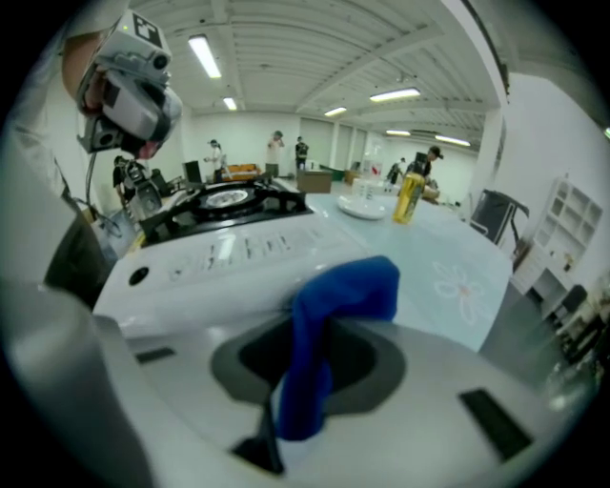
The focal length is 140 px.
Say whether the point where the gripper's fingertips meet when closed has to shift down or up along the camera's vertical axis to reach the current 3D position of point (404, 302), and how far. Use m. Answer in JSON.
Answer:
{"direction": "down", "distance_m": 0.027}

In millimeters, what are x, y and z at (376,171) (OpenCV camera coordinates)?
(219, -229, 425)

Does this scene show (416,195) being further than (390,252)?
Yes

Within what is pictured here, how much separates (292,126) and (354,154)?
3.058 m

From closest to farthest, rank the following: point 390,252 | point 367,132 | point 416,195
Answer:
point 390,252
point 416,195
point 367,132

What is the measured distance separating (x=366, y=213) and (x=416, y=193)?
150mm

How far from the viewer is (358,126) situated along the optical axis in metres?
5.125

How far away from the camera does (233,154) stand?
4.597 metres

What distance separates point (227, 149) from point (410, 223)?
6253 mm

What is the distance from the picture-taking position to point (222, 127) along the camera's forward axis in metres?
3.903

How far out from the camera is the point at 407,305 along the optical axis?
149mm

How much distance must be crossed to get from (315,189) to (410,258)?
344.1 cm

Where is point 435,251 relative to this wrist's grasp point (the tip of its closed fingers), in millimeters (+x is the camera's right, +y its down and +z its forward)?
(277, -28, 145)

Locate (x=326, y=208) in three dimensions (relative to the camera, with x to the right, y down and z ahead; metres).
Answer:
(0.044, -0.085, 0.379)

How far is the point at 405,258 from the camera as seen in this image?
226mm

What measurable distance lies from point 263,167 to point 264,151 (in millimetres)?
638

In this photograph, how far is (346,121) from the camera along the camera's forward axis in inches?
195.84

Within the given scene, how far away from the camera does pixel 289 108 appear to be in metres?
4.109

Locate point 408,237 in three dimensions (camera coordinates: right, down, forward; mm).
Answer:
(224, -4, 288)

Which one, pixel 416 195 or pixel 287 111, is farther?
pixel 287 111

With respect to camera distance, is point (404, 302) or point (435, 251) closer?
point (404, 302)

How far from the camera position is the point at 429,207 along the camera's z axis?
0.555m

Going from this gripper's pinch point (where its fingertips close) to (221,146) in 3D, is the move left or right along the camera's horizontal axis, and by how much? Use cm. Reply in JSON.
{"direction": "left", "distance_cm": 328.2}

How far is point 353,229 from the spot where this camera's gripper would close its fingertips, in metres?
0.228

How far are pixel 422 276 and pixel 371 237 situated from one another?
121 millimetres

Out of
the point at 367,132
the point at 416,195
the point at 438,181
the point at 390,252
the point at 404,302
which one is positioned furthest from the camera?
the point at 367,132

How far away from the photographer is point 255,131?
173.79 inches
